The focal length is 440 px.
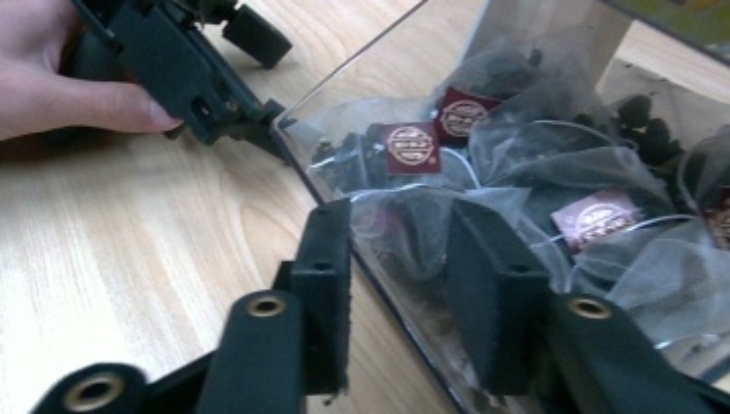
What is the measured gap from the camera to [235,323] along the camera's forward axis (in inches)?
2.53

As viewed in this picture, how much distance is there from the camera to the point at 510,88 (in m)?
0.157

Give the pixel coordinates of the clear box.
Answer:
[539,127]

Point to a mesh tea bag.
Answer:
(414, 207)

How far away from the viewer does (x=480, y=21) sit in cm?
17.3

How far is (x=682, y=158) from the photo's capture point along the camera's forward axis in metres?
0.129

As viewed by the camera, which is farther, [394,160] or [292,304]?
[394,160]

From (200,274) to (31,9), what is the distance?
13.7 centimetres

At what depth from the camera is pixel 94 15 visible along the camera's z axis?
0.600 feet

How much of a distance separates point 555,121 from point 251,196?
150 mm

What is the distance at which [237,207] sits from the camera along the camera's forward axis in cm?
22.6

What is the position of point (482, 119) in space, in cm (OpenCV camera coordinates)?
(4.1, -3.0, 15.5)

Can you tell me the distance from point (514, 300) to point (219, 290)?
0.151 meters

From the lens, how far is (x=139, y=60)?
0.606 ft

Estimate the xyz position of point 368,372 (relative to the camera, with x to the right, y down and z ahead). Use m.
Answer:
(0.001, 0.066, 0.176)

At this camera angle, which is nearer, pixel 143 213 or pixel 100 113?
pixel 100 113

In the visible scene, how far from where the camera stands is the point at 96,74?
0.211 metres

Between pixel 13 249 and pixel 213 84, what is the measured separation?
0.123m

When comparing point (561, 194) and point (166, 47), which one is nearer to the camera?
point (561, 194)
